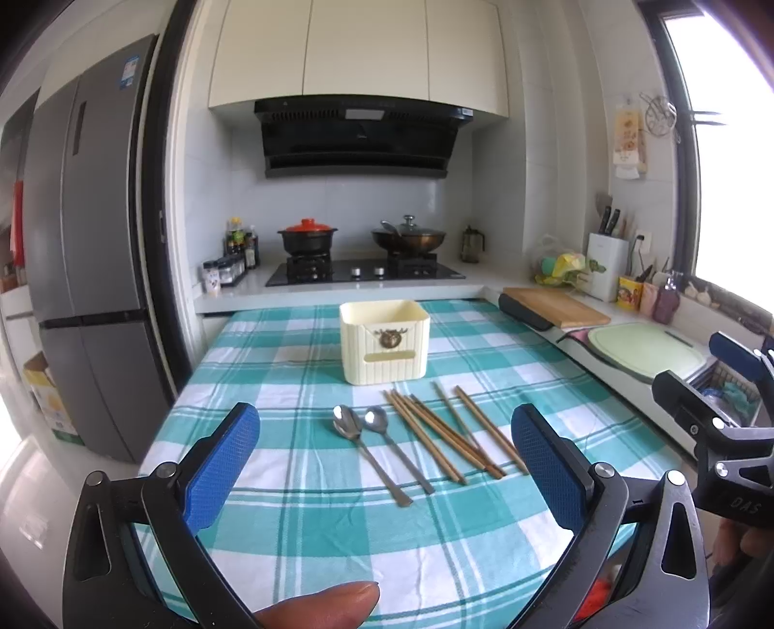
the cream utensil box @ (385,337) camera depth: 518 mm
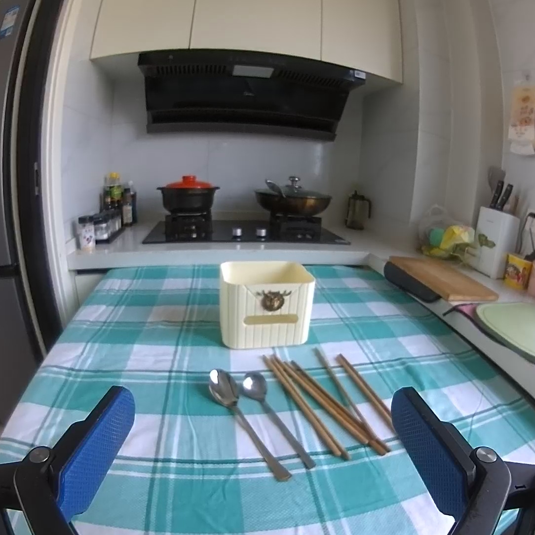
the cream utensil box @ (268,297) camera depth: 499 mm
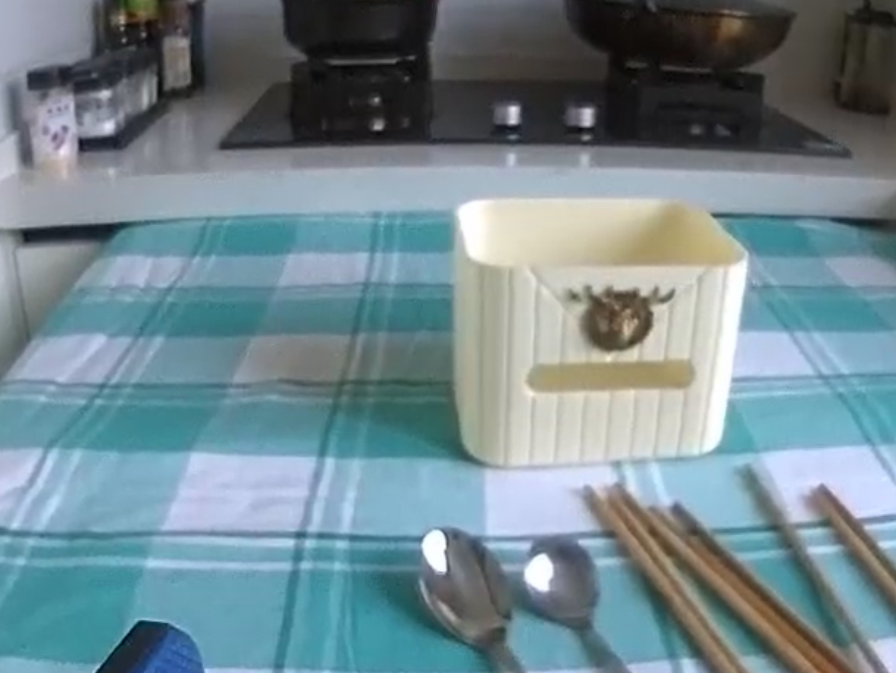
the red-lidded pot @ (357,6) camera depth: 1006 mm
